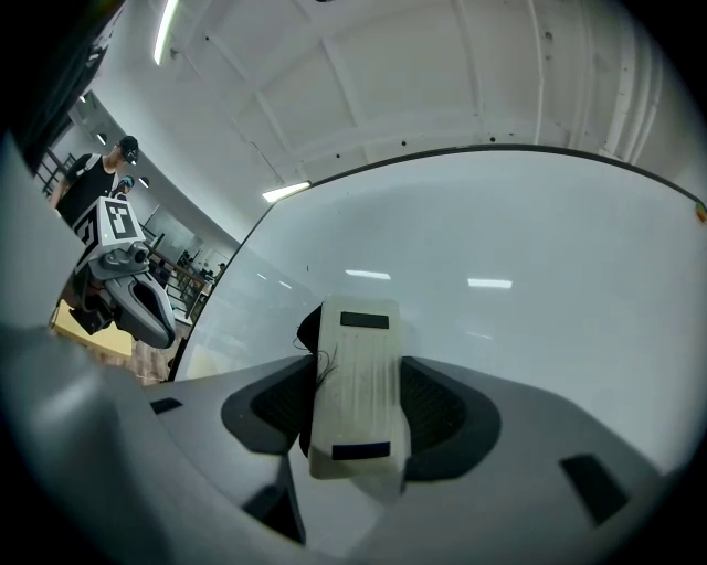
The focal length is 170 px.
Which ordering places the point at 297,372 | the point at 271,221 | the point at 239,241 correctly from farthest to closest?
the point at 239,241, the point at 271,221, the point at 297,372

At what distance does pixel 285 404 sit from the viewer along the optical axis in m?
0.06

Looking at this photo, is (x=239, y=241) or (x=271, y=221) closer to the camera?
(x=271, y=221)

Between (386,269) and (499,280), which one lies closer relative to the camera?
(499,280)

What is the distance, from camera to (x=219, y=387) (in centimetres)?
15.9

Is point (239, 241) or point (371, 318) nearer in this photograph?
point (371, 318)

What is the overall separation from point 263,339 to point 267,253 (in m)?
0.21

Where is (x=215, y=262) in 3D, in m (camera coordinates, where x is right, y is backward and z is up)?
(-4.943, -4.917, 0.584)

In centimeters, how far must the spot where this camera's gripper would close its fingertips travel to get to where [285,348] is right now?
10.0

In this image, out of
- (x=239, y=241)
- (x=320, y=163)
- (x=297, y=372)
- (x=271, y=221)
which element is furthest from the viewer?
(x=239, y=241)

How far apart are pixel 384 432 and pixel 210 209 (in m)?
4.31

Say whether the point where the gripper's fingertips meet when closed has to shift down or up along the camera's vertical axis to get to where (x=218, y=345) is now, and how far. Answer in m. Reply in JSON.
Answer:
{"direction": "down", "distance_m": 0.075}

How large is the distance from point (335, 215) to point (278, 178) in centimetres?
382.4

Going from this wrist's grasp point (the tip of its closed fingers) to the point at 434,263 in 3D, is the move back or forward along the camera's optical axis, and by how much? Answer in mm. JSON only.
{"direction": "forward", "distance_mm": 37}

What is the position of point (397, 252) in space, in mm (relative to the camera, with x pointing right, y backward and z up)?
(44, -171, 28)

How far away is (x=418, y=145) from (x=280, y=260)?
2.53 meters

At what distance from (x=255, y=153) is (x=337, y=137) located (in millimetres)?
1622

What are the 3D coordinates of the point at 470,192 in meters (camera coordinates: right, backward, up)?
(0.138, -0.166, 0.104)

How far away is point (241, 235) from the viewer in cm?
393.3

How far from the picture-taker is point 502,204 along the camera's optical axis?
5.39 inches

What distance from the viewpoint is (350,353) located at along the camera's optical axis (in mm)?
90

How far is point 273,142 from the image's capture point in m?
2.46

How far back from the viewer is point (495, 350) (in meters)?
0.09

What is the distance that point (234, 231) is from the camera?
3663 mm

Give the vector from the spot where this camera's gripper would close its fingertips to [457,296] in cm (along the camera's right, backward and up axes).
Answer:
(8.8, -1.3, 3.9)

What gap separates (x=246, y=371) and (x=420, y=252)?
25.0 cm

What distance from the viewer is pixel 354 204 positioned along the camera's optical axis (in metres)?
0.27
